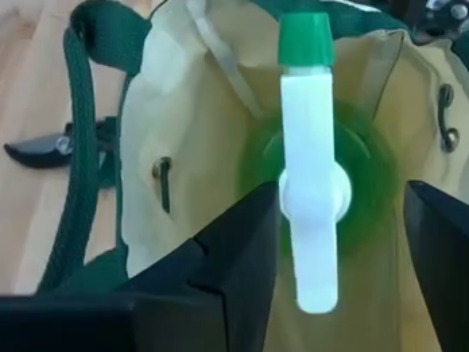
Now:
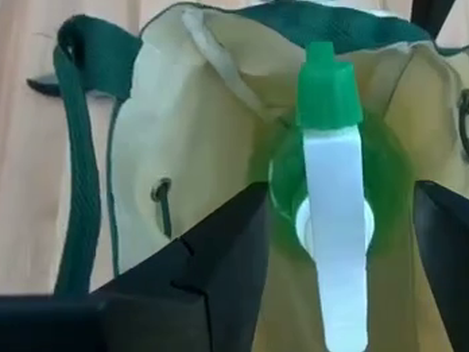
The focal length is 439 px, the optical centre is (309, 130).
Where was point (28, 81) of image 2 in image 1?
[6, 146]
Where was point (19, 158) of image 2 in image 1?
out of view
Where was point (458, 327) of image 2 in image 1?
on the gripper
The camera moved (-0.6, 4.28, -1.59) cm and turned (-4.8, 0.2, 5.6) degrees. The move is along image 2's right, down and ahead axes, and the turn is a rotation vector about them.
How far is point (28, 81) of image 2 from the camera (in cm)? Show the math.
Match in image 1: (6, 146)
Lens distortion: small
Corrected for the turn = (6, 146) rotated by (4.8, -0.2, -5.6) degrees = (6, 139)
Parallax in y = 139 - 81 = 58 px
Pixels from centre = 139 - 130 = 9 px
Depth = (focal length × move down - pixels from centre × move ahead) / parallax = (439 × 4.28 - 9 × (-1.59)) / 58 = (1878.92 - (-14.31)) / 58 = 1893.23 / 58 = 32.6 cm
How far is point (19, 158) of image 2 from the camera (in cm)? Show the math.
Match in image 1: out of view, so can't triangulate
Estimated depth ≈ 30.2 cm
